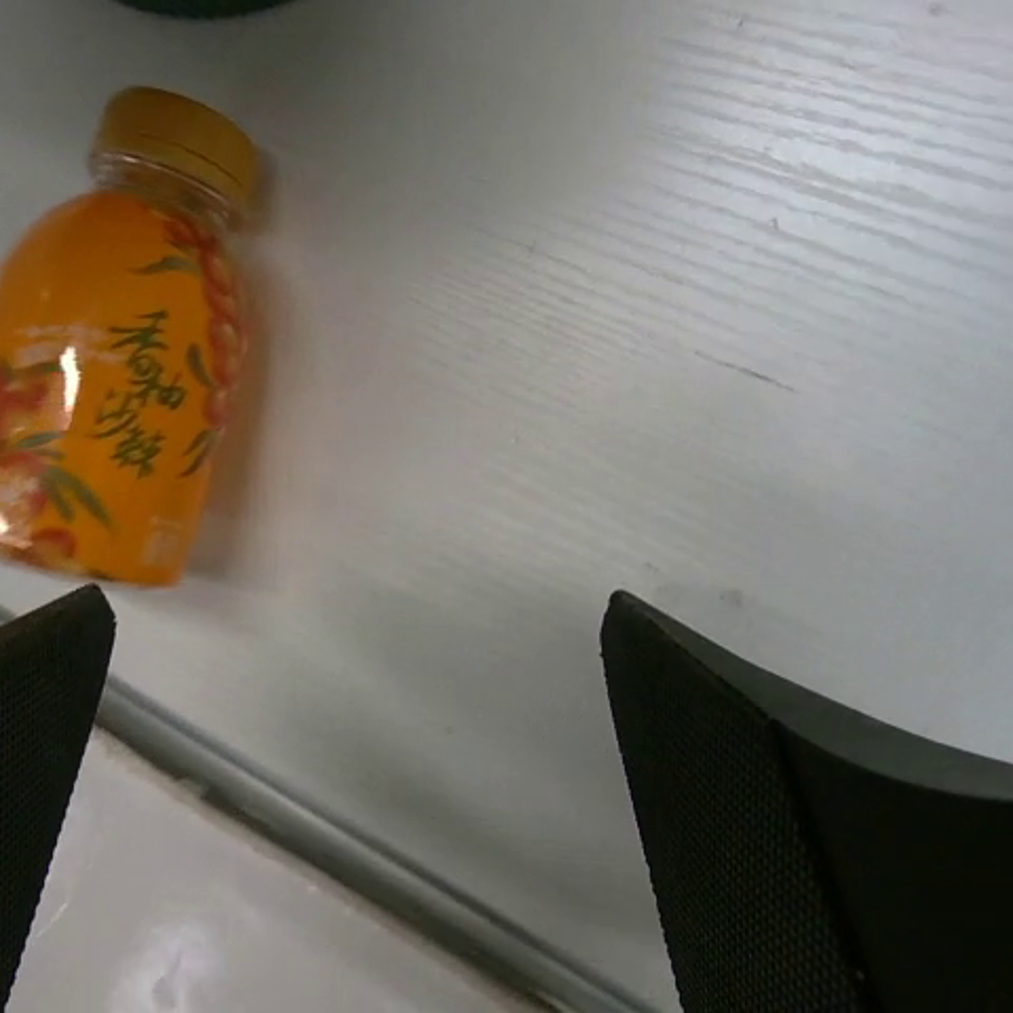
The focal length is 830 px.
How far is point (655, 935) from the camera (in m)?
0.20
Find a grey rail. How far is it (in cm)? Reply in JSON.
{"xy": [304, 813], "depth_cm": 23.6}
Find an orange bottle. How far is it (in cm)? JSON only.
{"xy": [102, 402], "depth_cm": 17.7}
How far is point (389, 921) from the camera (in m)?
0.23
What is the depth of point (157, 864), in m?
0.25
